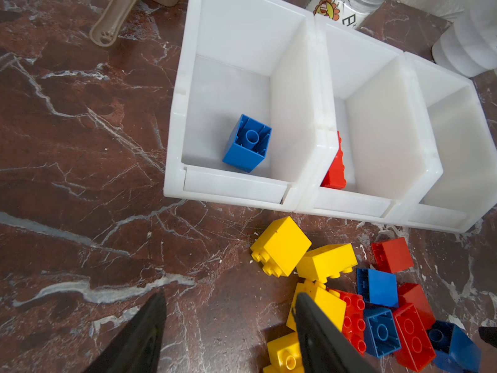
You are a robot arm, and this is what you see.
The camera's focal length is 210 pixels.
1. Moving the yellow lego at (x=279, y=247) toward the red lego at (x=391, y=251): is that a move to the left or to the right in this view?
right
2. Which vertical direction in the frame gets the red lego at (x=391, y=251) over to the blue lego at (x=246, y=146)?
up
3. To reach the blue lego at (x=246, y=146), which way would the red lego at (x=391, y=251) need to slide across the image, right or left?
left
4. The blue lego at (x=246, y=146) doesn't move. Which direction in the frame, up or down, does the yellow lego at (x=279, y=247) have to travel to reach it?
up
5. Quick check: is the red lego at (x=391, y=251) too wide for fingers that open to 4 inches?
no
